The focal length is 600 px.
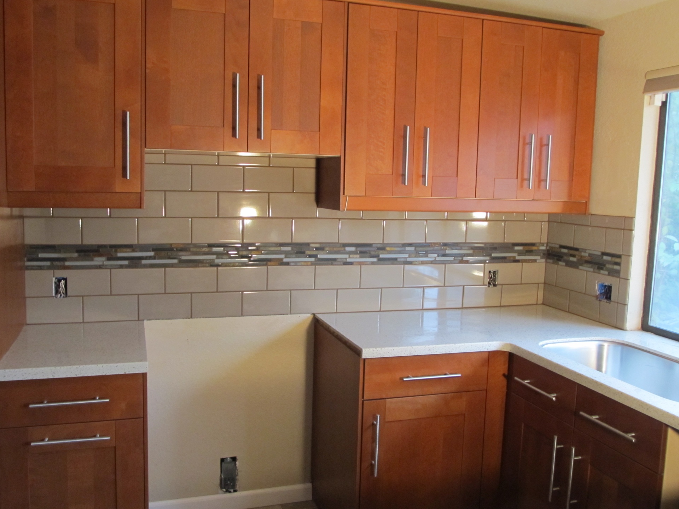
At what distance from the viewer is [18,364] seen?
1891mm

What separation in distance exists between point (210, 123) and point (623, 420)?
5.43 feet

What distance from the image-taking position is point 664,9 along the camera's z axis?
232cm

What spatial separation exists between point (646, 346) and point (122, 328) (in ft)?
6.59

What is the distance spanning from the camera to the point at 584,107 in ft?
8.63

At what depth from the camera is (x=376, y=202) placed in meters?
2.38

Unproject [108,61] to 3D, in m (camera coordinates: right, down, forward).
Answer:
(-0.78, -0.66, 2.05)

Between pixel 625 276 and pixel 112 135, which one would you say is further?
pixel 625 276

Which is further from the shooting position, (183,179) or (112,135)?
(183,179)

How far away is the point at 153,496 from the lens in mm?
2566

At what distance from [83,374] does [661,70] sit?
7.59ft

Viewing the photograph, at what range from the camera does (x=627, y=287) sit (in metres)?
2.50

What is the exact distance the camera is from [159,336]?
249cm

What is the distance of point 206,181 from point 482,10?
4.68 ft

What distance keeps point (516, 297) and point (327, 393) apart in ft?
3.60

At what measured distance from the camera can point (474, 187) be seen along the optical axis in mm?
2504

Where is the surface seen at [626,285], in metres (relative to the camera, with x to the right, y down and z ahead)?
(1.19, 0.13, 2.51)

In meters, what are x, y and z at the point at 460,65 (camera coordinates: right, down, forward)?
(0.49, -0.76, 2.43)

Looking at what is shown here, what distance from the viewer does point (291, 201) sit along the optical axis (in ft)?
8.55

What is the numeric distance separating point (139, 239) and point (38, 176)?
510 millimetres
